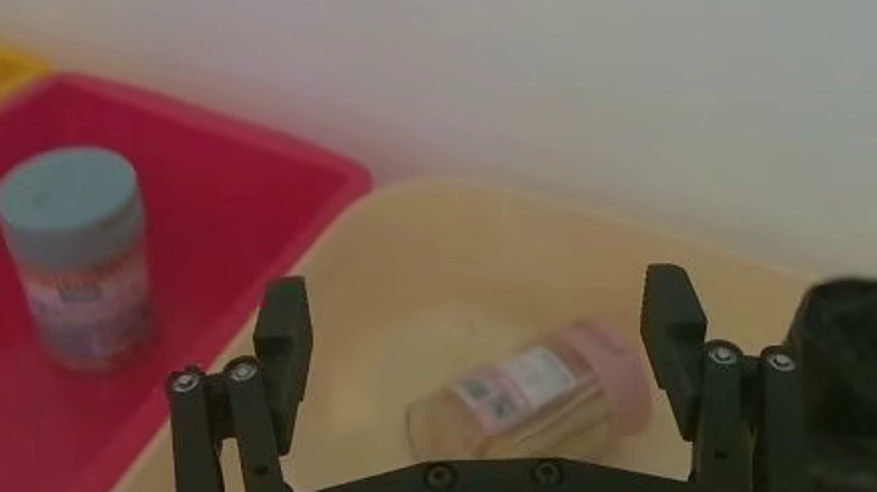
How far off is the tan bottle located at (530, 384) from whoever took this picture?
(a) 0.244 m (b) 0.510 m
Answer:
a
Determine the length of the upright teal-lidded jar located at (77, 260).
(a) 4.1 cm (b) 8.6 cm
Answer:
b
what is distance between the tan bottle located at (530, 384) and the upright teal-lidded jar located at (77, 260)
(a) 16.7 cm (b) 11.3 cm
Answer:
a
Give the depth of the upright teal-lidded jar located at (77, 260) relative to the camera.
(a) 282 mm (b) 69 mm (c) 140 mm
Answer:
a
